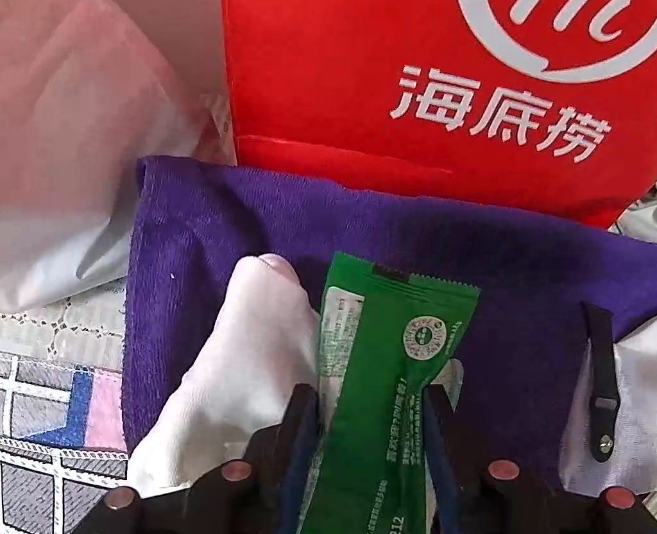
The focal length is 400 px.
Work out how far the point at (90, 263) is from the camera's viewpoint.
About 15.0 centimetres.

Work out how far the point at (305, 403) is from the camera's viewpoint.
About 10.8 centimetres.

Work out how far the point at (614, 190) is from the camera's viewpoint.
About 16.8 centimetres.

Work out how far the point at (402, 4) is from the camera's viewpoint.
About 10.5 centimetres.

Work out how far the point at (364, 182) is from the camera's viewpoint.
About 18.4 centimetres.

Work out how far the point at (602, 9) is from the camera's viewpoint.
About 8.7 centimetres.

